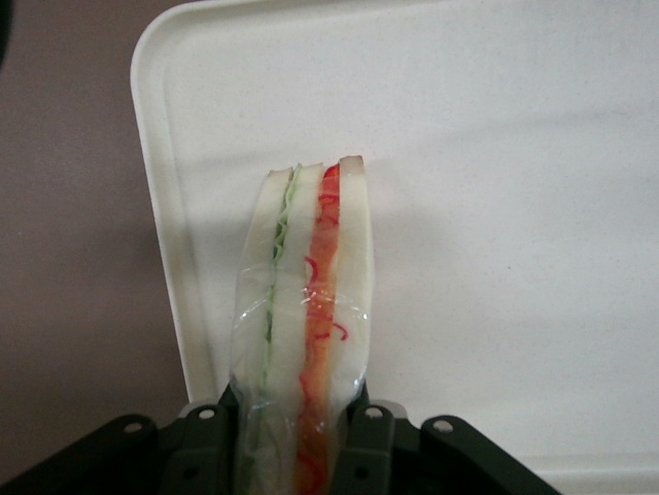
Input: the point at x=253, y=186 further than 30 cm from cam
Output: no
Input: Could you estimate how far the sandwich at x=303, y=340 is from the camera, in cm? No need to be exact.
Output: 13 cm
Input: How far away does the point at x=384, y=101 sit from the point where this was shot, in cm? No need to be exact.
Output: 19 cm
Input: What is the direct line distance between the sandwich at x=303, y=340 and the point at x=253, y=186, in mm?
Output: 105 mm
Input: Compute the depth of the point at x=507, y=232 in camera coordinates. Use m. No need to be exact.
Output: 0.20 m
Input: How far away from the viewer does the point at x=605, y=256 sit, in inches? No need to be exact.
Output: 8 in
